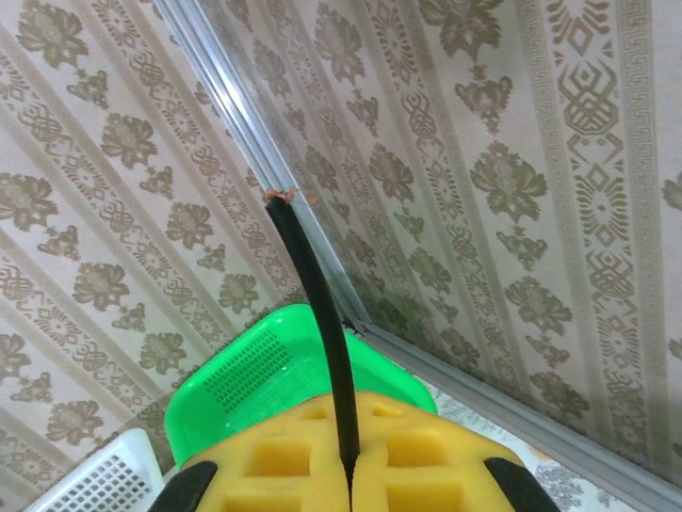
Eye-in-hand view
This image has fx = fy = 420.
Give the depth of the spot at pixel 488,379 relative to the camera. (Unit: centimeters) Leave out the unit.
56.6
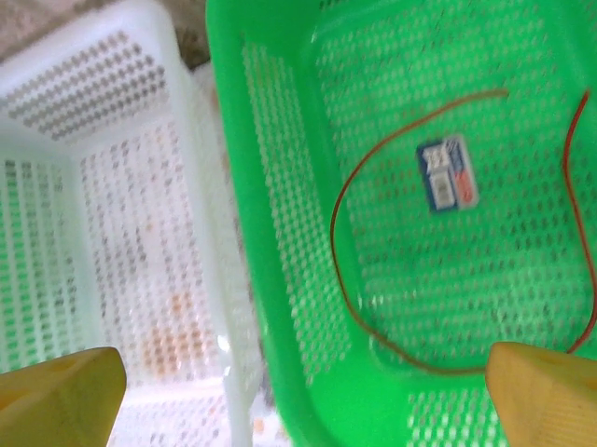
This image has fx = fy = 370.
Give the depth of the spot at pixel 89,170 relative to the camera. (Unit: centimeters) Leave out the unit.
40.3
